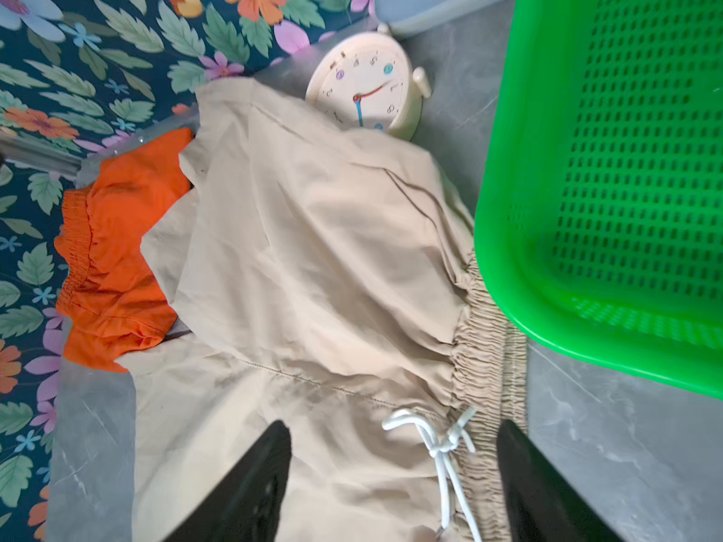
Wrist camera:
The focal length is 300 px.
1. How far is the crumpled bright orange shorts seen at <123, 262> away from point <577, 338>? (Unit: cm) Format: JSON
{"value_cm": 61.4}
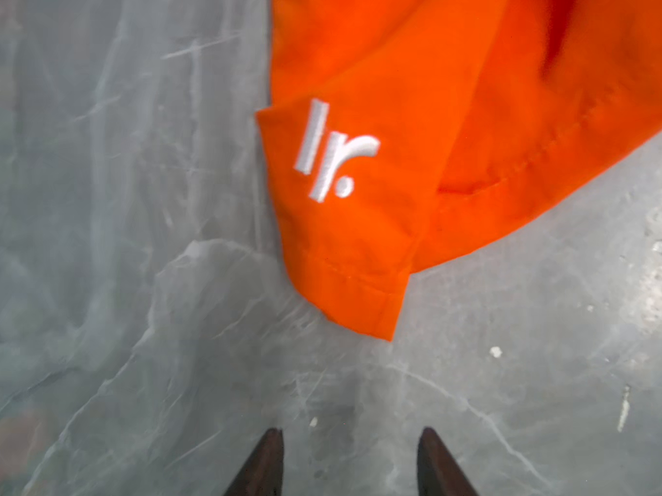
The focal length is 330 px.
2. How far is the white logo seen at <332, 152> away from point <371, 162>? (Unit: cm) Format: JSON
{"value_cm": 1.4}
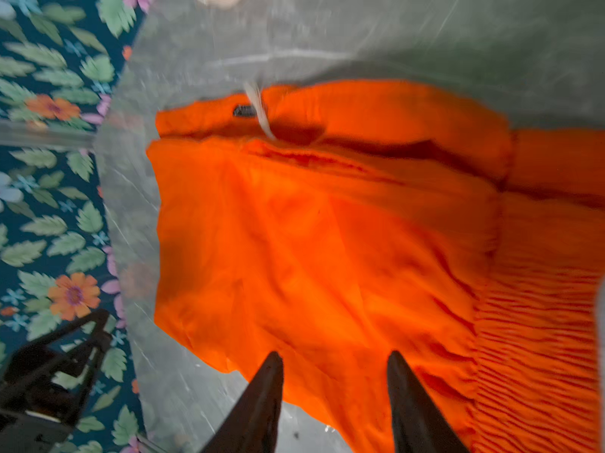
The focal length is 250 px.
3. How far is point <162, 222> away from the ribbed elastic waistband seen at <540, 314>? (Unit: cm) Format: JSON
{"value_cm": 47.6}
